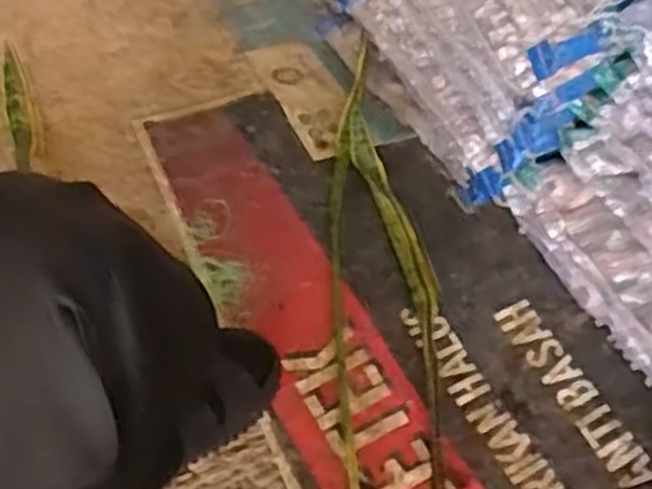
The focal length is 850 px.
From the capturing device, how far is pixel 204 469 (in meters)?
0.772

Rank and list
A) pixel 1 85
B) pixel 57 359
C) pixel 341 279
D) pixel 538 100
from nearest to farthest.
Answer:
pixel 57 359 → pixel 538 100 → pixel 341 279 → pixel 1 85

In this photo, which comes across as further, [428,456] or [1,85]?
[1,85]

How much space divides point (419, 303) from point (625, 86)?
27.7cm

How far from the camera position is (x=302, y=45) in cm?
107.0

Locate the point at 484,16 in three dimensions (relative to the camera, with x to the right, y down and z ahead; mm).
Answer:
(147, -213, 797)

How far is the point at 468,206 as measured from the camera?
3.067ft

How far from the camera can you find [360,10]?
3.262 feet

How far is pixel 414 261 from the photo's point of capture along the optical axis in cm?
88.0

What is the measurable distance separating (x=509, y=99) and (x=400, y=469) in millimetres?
355

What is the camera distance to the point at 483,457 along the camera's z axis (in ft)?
2.644

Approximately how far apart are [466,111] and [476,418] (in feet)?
1.017

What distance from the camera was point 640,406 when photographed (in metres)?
0.858

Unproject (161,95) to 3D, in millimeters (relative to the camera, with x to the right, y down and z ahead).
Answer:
(-195, -177, 989)

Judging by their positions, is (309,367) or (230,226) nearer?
(309,367)

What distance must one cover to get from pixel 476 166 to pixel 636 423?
292 millimetres

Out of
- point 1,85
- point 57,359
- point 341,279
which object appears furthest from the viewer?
point 1,85

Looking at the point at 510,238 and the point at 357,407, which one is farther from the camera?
the point at 510,238

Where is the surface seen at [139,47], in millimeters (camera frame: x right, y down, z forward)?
(-229, -241, 1022)

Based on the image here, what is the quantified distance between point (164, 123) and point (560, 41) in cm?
45.6

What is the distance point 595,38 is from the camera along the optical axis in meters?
0.714

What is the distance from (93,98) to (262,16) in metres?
0.258

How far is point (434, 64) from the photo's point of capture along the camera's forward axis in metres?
0.926
